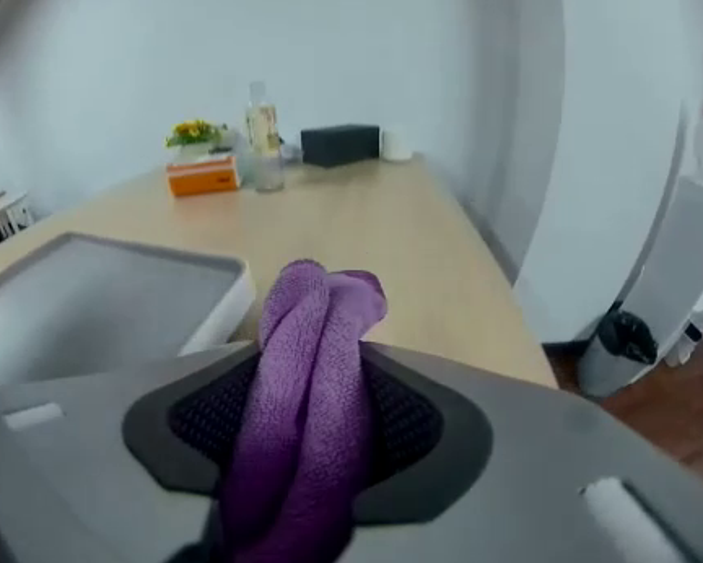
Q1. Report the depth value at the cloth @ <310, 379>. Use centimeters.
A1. 9.1 centimetres

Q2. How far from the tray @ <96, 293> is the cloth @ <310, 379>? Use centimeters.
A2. 25.6 centimetres

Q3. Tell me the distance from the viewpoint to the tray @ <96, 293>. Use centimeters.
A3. 17.6 centimetres

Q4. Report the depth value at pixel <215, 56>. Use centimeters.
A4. 56.6 centimetres

